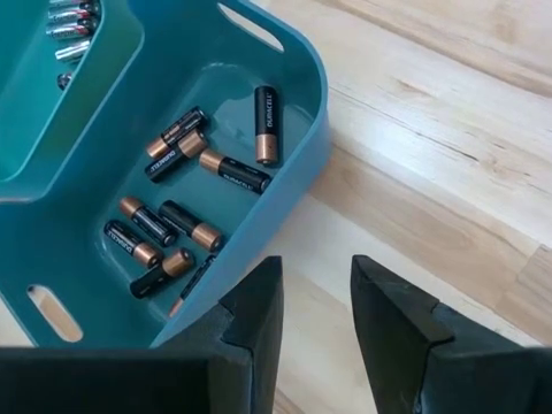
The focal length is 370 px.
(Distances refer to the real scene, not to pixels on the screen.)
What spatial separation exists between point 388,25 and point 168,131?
0.521ft

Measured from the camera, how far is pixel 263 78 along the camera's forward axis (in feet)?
0.81

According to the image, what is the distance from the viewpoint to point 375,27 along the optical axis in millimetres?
235

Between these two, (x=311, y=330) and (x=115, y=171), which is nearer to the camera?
(x=311, y=330)

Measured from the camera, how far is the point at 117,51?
0.863ft

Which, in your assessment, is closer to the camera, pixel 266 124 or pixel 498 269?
pixel 498 269

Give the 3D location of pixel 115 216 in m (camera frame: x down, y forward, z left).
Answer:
(0.007, 0.280, 0.120)

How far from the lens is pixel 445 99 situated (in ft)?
0.71

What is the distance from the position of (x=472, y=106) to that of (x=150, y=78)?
7.79 inches

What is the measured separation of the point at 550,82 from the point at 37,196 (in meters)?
0.31

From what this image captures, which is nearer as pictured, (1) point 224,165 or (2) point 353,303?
(2) point 353,303

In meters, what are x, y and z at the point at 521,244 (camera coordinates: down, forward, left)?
(0.020, 0.194, -0.128)

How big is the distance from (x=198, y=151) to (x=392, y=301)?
206 mm

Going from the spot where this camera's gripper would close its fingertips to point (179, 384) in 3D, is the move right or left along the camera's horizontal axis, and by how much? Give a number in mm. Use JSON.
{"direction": "left", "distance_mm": 20}

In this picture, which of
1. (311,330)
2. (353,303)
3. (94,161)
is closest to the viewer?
(353,303)

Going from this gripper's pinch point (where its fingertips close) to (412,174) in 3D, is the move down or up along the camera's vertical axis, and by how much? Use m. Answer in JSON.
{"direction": "up", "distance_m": 0.039}

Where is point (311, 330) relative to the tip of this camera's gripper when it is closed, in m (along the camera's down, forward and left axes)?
(0.056, 0.118, -0.011)

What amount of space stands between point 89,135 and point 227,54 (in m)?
0.10

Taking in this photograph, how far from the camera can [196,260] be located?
9.99 inches

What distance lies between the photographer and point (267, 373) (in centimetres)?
7.6

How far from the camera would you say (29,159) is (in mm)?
251

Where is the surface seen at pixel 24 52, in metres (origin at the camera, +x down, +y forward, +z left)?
(-0.141, 0.339, 0.229)

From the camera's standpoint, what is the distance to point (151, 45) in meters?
0.23

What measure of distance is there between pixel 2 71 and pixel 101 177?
173mm

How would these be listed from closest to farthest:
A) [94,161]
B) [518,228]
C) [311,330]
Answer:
[518,228] → [311,330] → [94,161]

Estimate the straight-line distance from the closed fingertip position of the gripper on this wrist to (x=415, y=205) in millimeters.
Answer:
128

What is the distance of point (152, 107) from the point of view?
0.26m
